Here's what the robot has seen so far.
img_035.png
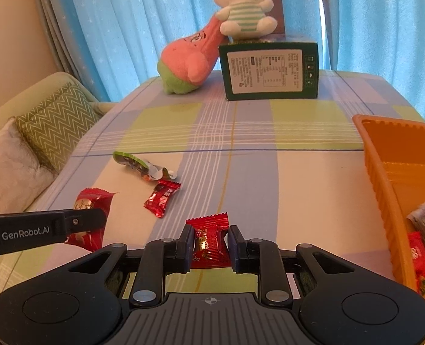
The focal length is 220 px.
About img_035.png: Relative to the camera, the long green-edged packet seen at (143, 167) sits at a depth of 0.321 m.
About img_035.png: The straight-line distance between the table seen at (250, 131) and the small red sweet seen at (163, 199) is 0.197 m.
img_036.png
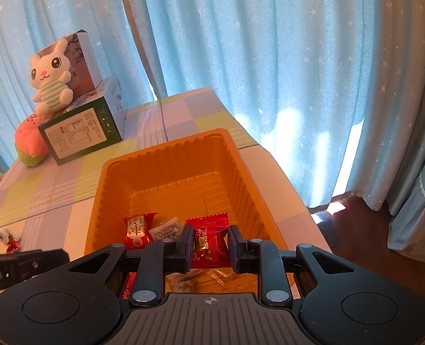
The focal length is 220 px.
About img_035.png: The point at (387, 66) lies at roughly 0.520 m from the camera.
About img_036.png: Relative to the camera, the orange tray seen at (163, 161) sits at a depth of 0.372 m.
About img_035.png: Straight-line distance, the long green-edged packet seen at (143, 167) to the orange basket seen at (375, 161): 0.302 m.
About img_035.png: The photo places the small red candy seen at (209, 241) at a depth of 0.136 m.
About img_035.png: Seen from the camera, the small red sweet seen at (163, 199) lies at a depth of 0.286 m.
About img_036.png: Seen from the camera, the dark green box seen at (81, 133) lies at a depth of 0.496 m.
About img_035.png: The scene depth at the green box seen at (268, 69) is 0.423 m.
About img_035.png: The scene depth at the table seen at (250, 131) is 0.388 m.
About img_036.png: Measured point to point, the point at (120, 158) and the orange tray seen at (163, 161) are 0.074 m apart.
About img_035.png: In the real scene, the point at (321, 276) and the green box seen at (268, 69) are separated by 0.444 m, point to point.
